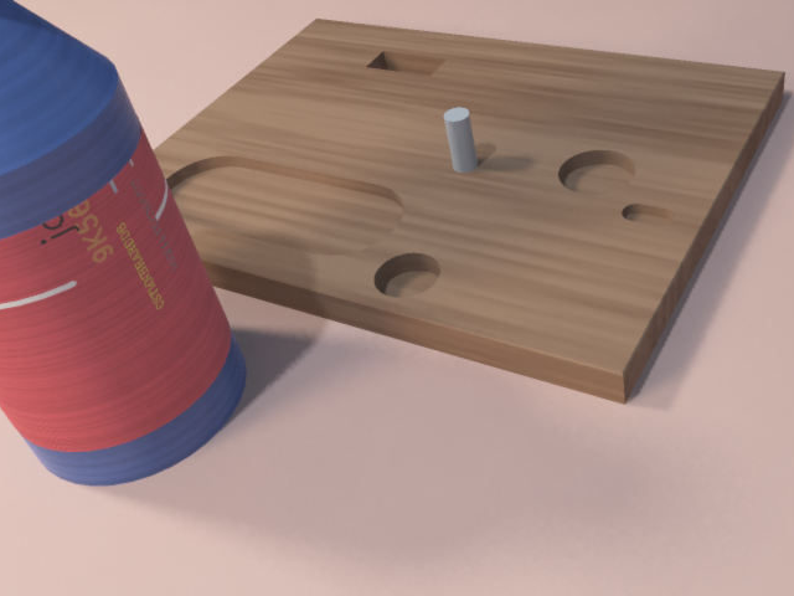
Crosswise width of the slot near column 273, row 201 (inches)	1.5 inches
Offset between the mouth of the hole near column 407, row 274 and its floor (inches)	0.3 inches
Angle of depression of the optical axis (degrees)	40°
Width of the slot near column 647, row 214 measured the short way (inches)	0.3 inches
